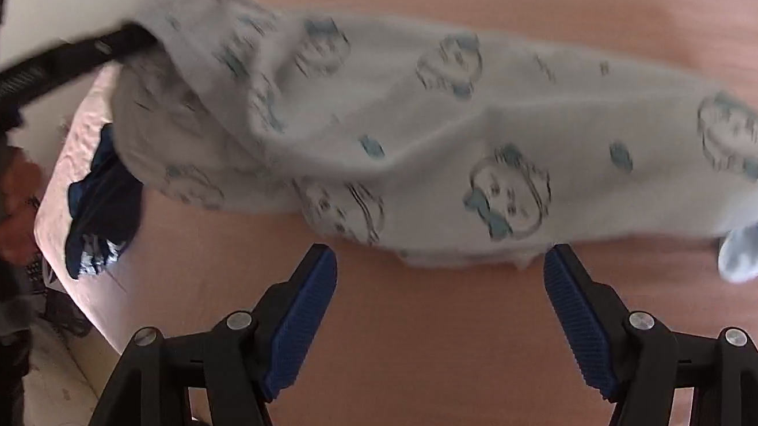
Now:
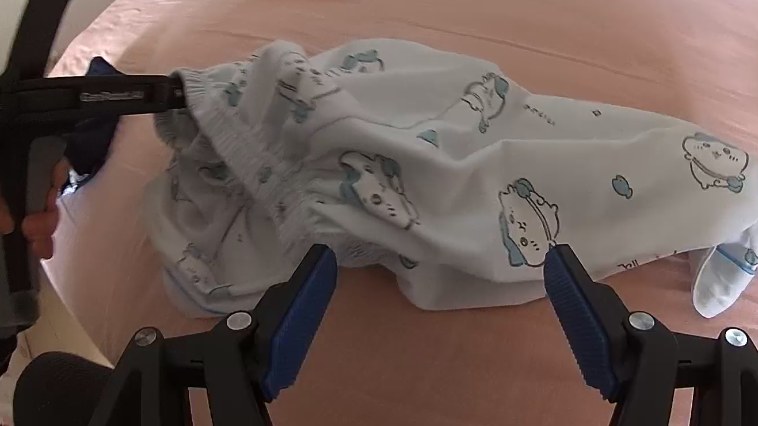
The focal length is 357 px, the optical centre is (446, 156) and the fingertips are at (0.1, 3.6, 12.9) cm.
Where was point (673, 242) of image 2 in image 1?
[682, 222]
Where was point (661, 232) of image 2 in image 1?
[668, 211]
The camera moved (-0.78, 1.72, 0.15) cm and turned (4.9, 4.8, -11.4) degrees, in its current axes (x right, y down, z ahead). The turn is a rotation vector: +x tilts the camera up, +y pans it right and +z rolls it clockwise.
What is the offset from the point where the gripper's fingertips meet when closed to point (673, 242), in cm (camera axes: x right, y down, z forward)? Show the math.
Match in image 1: (682, 222)
Lens distortion: too large to triangulate
Depth by eye ≈ 13.7 cm
Right of the camera ≈ 10.5 cm
Down from the camera ≈ 4.0 cm
From the fingertips = (right, down, depth) − fingertips = (10.5, 4.0, 13.7) − (0.1, 3.6, 12.9) = (10.4, 0.4, 0.8) cm
Would closing now pinch that exact spot? no
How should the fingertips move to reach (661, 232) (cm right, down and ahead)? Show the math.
Match in image 1: (668, 211)
Lens distortion: too large to triangulate
Depth by eye ≈ 14.1 cm
Right of the camera ≈ 10.0 cm
Down from the camera ≈ 3.6 cm
From the fingertips = (right, down, depth) − fingertips = (10.0, 3.6, 14.1) − (0.1, 3.6, 12.9) = (9.9, 0.0, 1.2) cm
Would closing now pinch that exact spot? no
